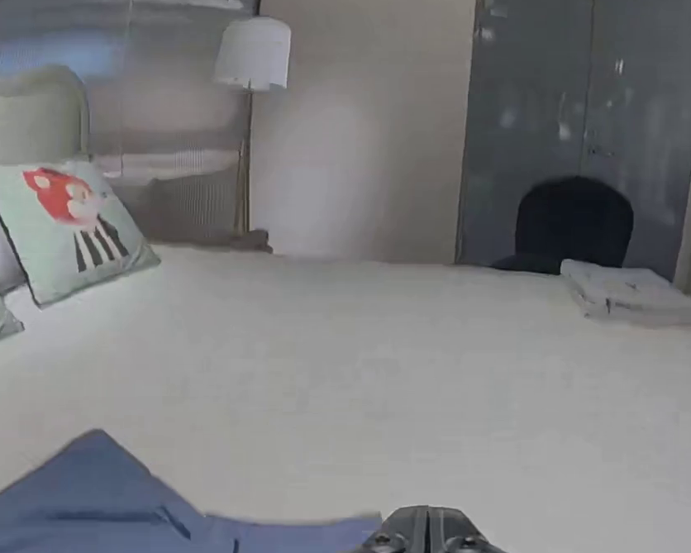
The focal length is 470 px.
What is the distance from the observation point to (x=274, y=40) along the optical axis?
2.090 meters

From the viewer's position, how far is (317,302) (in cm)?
97.9

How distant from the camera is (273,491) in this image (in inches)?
16.77

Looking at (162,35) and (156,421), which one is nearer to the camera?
(156,421)

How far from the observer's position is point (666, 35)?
2.157 m

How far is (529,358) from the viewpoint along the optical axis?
0.713 m

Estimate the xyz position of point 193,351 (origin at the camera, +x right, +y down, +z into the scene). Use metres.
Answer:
(-0.251, 0.118, 0.744)

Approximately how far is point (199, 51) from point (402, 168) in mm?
1369

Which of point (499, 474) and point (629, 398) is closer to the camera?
point (499, 474)

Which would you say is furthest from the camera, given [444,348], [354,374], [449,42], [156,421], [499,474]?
[449,42]

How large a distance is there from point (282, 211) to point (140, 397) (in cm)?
254.2

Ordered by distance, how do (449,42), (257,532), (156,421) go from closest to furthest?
1. (257,532)
2. (156,421)
3. (449,42)

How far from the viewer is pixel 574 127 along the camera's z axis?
2477mm

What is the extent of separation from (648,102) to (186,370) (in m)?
2.861

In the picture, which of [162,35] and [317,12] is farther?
[317,12]

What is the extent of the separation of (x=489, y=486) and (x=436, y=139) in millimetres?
2542

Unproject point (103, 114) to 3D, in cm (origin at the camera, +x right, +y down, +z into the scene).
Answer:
(-101.9, -66.4, 174.6)

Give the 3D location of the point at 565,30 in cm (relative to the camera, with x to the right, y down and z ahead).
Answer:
(123.1, -150.2, 234.3)

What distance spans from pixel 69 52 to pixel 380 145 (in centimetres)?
183.2

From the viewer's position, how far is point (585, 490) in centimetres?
39.9

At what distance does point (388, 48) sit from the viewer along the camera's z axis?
2653mm

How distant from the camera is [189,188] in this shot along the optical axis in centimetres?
245.5

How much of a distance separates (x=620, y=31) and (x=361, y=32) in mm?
1574
